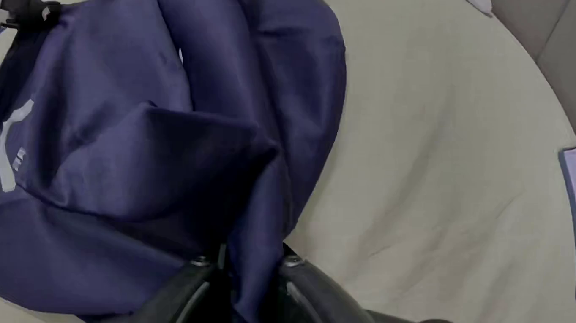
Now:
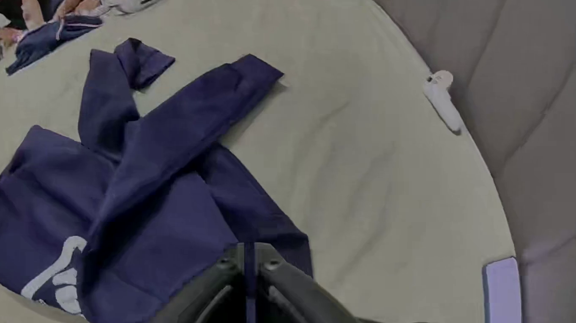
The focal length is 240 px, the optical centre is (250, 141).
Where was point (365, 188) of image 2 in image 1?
[415, 53]
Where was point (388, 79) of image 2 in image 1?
out of view
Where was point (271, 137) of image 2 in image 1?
hidden
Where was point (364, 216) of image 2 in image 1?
[424, 83]
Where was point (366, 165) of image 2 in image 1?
[406, 30]
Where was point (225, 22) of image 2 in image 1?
out of view
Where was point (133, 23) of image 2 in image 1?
out of view
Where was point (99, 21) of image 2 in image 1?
out of view
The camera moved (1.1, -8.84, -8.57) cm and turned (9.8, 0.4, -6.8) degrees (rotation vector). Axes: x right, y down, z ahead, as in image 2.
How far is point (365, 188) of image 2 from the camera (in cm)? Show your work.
Match in image 1: (415, 53)
Lens distortion: too large to triangulate
Estimated depth: about 26.9 cm
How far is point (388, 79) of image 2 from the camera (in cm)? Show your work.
Match in image 1: out of view, so can't triangulate
Estimated depth: about 40.3 cm
